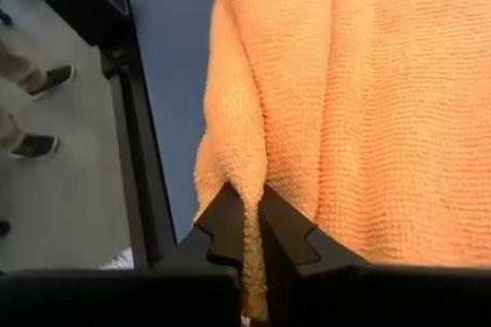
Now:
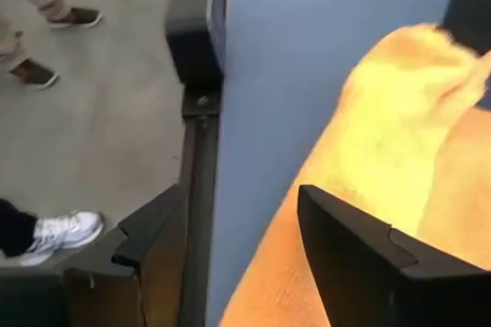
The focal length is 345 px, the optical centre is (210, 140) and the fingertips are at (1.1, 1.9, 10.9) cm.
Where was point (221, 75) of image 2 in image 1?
[126, 20]
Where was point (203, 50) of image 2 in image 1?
out of view
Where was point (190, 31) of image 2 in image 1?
out of view
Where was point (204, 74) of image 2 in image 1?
[105, 25]
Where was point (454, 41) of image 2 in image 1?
out of view
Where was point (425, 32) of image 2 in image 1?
out of view
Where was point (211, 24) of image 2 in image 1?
out of view
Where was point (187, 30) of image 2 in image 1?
out of view
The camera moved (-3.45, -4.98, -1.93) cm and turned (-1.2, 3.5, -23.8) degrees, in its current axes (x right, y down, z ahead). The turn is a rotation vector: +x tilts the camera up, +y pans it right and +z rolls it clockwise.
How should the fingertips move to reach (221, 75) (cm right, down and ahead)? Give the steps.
Same point in image 1: (126, 20)
Lens distortion: small
Without the rotation = (126, 20) rotated by (1.2, -3.5, 23.8) degrees = (162, -18)
Shift in y = -18 - 75 = -93 px
Pixels from centre = -18 - 140 = -158 px
Depth = (focal length * move down - pixels from centre * move ahead) / shift = (345 * (-4.98) - (-158) * (-1.93)) / (-93) = (-1718.1 - 304.94) / (-93) = -2023.04 / (-93) = 21.8 cm
Right of the camera = (x - centre x) * depth / focal length = (221 - 210) * 21.8 / 345 = 0.7 cm
Down from the camera = (y - centre y) * depth / focal length = (75 - 140) * 21.8 / 345 = -4.1 cm
From the fingertips = (right, down, depth) - fingertips = (0.7, -4.1, 21.8) - (1.1, 1.9, 10.9) = (-0.4, -6.0, 10.9) cm
Would closing now pinch that exact spot? no
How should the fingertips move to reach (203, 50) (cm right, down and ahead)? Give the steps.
Same point in image 1: out of view, so can't triangulate
Depth by eye: about 19.2 cm
Right of the camera = (x - centre x) * depth / focal length = (203 - 210) * 19.2 / 345 = -0.4 cm
Down from the camera = (y - centre y) * depth / focal length = (50 - 140) * 19.2 / 345 = -5.0 cm
From the fingertips = (right, down, depth) - fingertips = (-0.4, -5.0, 19.2) - (1.1, 1.9, 10.9) = (-1.5, -6.9, 8.3) cm
Would closing now pinch that exact spot? no
